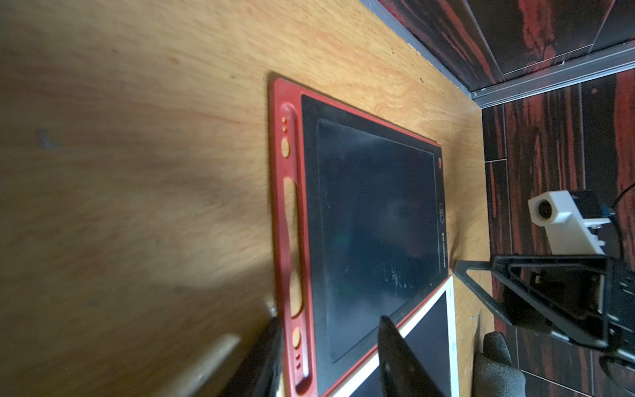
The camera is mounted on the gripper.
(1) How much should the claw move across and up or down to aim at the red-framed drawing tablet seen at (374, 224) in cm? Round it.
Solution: right by 3 cm, up by 1 cm
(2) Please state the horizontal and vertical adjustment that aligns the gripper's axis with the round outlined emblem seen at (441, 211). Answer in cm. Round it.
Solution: right by 13 cm, down by 4 cm
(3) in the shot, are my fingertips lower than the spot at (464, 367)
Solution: no
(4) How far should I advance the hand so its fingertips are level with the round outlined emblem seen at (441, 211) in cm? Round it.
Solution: 16 cm
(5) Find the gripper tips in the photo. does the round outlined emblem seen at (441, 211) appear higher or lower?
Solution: higher
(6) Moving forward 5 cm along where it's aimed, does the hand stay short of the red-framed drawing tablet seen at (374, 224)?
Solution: yes
